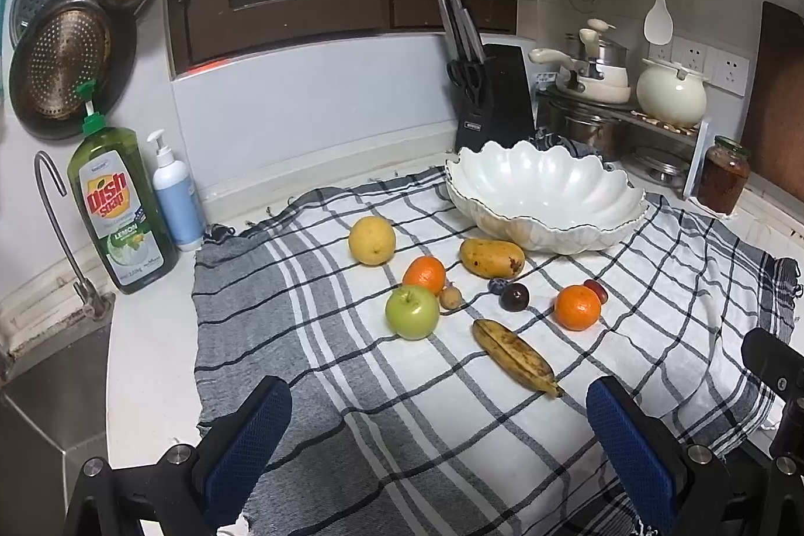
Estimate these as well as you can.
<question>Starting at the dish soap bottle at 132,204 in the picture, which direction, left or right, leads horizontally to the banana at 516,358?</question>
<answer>right</answer>
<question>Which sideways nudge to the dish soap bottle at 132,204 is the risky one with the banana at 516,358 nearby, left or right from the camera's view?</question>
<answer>right</answer>
